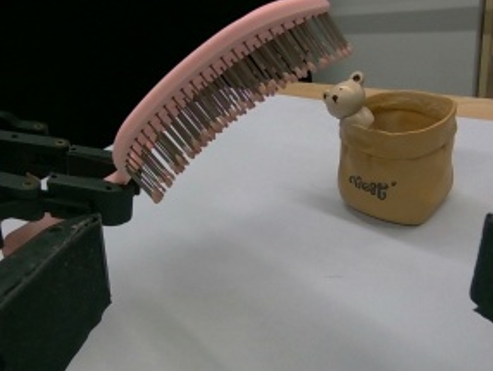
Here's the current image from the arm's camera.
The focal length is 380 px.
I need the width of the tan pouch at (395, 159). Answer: 7.4 centimeters
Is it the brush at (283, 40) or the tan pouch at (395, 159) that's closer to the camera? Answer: the brush
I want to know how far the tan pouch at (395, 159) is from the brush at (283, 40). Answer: 13.4 centimeters
